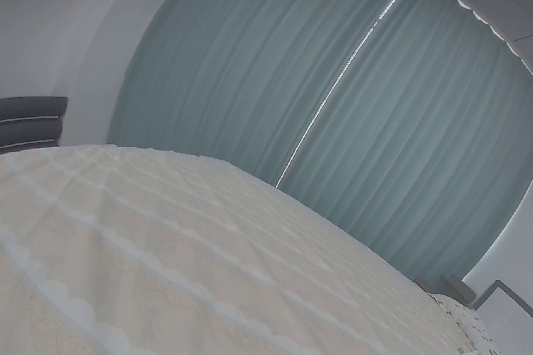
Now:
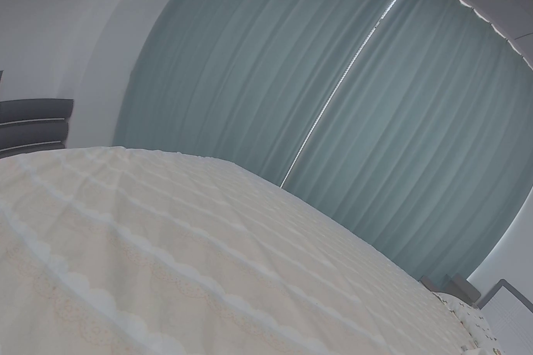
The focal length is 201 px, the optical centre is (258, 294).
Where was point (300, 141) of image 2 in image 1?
[295, 141]
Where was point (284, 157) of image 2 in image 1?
[280, 157]
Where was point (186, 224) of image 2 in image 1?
[176, 225]
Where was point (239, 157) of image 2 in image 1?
[234, 157]
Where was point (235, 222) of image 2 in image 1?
[229, 223]
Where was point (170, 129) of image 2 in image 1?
[164, 128]
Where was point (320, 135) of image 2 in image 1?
[316, 135]
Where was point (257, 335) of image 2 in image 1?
[251, 348]
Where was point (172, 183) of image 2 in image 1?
[164, 182]
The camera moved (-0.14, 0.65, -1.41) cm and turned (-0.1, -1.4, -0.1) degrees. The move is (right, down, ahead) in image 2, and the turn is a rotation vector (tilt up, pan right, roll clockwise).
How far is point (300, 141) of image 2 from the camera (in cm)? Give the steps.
In image 1: (295, 141)
Lens distortion: too large to triangulate
Estimated depth ≈ 115.7 cm
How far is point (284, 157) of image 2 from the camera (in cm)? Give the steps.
In image 1: (280, 157)
Lens distortion: too large to triangulate
Estimated depth ≈ 123.9 cm
